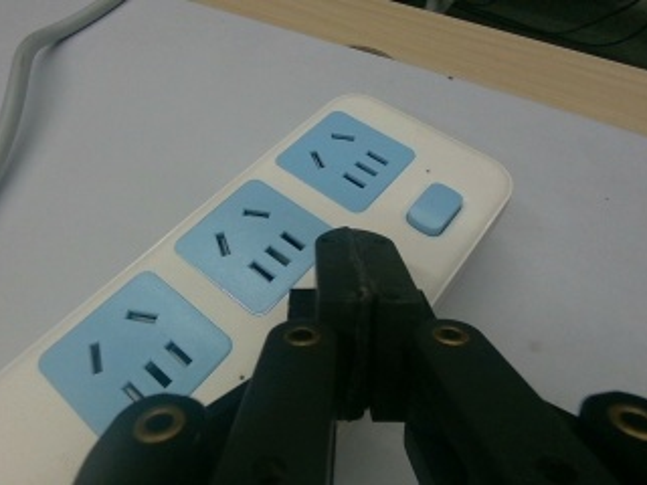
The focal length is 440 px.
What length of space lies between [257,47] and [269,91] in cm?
3.7

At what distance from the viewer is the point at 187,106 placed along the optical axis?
0.649 feet

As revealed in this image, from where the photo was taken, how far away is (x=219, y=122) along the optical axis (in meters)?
0.193

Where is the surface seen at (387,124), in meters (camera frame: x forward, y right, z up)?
(0.153, 0.022, 0.041)

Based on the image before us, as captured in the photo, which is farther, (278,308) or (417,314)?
(278,308)

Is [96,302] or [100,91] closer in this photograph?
[96,302]

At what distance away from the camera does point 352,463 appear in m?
0.119

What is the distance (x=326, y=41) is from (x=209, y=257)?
0.160m

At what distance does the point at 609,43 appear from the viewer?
1.057m

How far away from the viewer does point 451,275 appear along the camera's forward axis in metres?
0.121

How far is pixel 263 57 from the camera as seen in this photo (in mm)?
221

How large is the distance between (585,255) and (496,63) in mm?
122

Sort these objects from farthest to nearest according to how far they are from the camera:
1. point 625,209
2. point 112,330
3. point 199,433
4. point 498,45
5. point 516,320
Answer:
point 498,45
point 625,209
point 516,320
point 112,330
point 199,433

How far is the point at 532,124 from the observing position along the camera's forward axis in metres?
0.199

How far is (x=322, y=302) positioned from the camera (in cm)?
7.7

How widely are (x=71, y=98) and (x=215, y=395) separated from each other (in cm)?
16.9

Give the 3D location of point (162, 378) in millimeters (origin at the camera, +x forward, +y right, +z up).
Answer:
(101, -37, -32)

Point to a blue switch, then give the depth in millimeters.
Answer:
(433, 209), 130 millimeters
